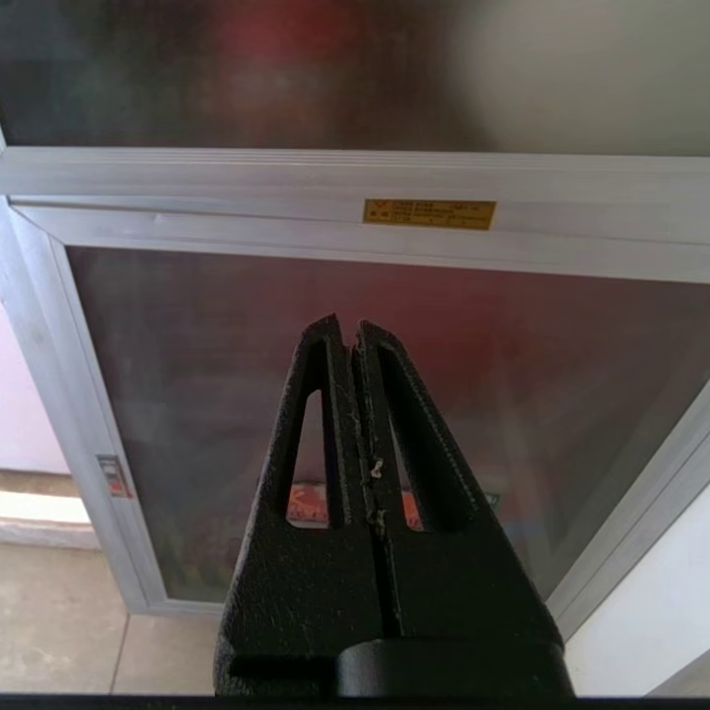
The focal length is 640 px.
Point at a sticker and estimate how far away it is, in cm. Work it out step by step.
Position in the image: (425, 213)
Opposite edges: (364, 212), (492, 215)
Size in pixels = √((492 − 364)² + (215 − 212)²) = 128 px
Real size ≈ 8.8 cm
Depth = focal length × real size / size in pixels = 640 × 8.8 / 128 = 44.0 cm
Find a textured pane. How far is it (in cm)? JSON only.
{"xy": [565, 361], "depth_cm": 54.3}
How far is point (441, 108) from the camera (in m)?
0.402
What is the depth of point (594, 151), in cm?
40.8
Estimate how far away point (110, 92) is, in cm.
41.3
